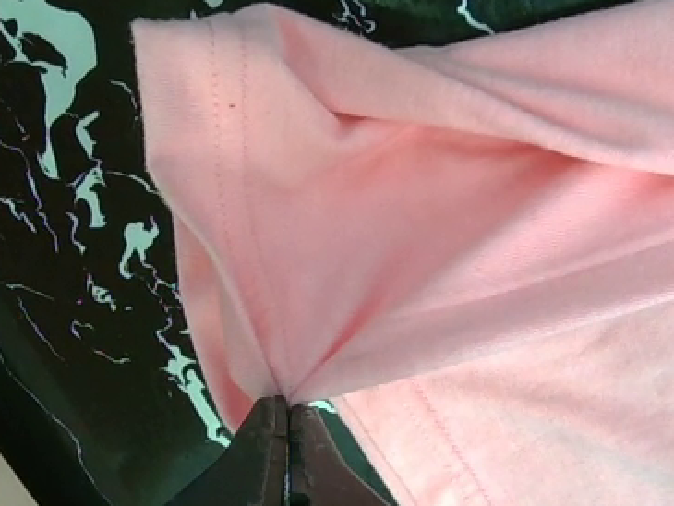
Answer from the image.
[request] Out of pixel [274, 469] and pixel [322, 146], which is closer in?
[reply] pixel [274, 469]
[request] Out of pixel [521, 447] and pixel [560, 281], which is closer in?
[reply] pixel [560, 281]
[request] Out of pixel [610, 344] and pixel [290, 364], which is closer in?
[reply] pixel [290, 364]
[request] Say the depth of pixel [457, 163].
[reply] ~18.1 centimeters
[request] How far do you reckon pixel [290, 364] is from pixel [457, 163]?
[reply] ~6.4 centimeters
